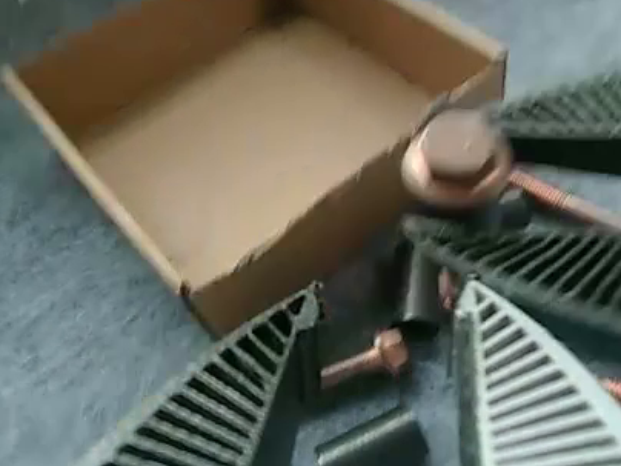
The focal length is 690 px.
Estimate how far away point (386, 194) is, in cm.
26.3
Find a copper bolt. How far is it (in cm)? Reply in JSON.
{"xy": [388, 356], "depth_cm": 23.2}
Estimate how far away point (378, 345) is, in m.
0.236
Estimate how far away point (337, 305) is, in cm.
26.0
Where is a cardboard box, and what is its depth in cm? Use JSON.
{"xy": [234, 114], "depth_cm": 32.1}
